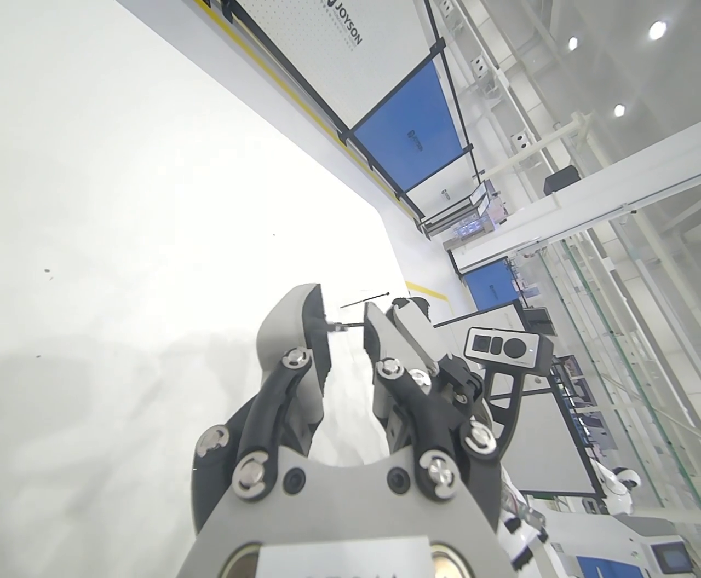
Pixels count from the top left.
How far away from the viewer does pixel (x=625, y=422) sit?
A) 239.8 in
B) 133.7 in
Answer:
B)
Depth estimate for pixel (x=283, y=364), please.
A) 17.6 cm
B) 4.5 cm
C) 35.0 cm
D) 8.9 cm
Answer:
D)
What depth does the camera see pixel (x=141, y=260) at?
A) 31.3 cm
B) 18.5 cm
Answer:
B)
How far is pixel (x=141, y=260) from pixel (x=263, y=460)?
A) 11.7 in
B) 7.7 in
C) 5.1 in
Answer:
B)
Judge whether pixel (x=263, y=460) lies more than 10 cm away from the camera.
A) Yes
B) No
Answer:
B)
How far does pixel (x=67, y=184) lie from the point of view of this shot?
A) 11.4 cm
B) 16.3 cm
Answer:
B)
